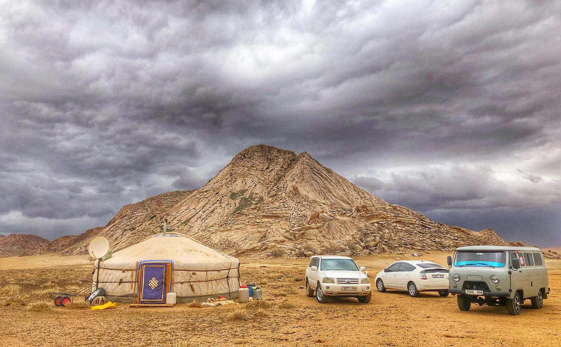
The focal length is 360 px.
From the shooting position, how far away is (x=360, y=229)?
181ft

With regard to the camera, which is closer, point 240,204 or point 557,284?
point 557,284

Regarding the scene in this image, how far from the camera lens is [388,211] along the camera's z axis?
2416 inches

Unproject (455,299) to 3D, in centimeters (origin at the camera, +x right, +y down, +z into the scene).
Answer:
(767, 549, 1591)

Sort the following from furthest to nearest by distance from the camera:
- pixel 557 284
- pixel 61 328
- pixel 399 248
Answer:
pixel 399 248 > pixel 557 284 > pixel 61 328

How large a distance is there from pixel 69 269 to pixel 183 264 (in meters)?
34.2

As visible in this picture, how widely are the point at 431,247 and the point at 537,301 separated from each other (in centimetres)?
4113

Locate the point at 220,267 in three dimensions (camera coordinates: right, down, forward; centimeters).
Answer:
(-281, 443, 1711)

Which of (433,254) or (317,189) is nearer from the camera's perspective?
(433,254)

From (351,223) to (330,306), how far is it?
42.9 meters

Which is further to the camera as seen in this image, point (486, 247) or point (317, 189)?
point (317, 189)

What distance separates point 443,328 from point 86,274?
33.8m

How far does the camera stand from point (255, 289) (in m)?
16.7

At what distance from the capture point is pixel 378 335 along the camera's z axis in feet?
30.8

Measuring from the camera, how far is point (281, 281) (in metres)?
24.9

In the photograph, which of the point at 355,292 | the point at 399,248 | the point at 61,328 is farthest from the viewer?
the point at 399,248

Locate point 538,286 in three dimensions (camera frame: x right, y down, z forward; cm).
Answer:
(875, 385, 1237)

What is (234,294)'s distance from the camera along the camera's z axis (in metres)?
17.7

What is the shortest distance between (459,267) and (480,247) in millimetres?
970

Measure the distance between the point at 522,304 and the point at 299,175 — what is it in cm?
6397

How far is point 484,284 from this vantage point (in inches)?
448

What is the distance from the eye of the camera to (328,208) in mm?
67500

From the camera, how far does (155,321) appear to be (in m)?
12.1
